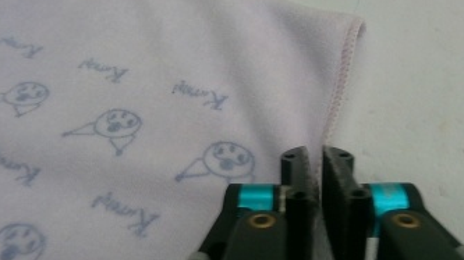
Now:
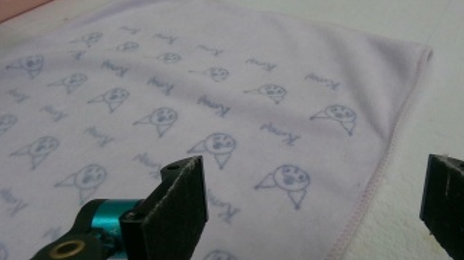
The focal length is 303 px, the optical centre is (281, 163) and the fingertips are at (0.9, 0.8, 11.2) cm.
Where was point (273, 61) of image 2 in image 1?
[123, 63]
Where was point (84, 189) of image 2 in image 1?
out of view
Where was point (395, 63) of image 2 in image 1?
[309, 50]
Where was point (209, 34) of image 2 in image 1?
[24, 14]
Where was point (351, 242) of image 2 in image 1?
out of view
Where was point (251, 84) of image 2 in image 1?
[84, 112]
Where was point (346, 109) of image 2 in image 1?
[238, 148]
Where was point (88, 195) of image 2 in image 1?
out of view
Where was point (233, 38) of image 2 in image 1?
[63, 21]
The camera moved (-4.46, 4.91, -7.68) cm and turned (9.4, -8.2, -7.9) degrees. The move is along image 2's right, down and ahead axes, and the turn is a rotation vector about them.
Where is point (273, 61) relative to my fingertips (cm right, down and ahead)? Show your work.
Same point in image 1: (123, 63)
Lens distortion: small
With the camera's turn undone = (123, 63) rotated by (-9.4, 8.2, 7.9) degrees = (190, 104)
Parallax in x = 190 - 273 = -83 px
Pixels from centre = 190 - 281 = -91 px
Depth = (focal length * move right - pixels from centre * move ahead) / parallax = (303 * (-4.46) - (-91) * (-7.68)) / (-83) = (-1351.38 - 698.88) / (-83) = -2050.26 / (-83) = 24.7 cm
Right of the camera = (x - centre x) * depth / focal length = (273 - 281) * 24.7 / 303 = -0.7 cm
Down from the camera = (y - centre y) * depth / focal length = (61 - 163) * 24.7 / 303 = -8.3 cm
From the fingertips = (right, down, depth) - fingertips = (-0.7, -8.3, 24.7) - (0.9, 0.8, 11.2) = (-1.6, -9.1, 13.5) cm
Would the fingertips close on that exact spot? no
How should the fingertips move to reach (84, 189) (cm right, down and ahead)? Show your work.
Same point in image 1: out of view, so can't triangulate
Depth ~ 17.8 cm
Right of the camera = (x - centre x) * depth / focal length = (84 - 281) * 17.8 / 303 = -11.6 cm
Down from the camera = (y - centre y) * depth / focal length = (189 - 163) * 17.8 / 303 = 1.5 cm
From the fingertips = (right, down, depth) - fingertips = (-11.6, 1.5, 17.8) - (0.9, 0.8, 11.2) = (-12.5, 0.7, 6.6) cm
Would the fingertips close on that exact spot? no
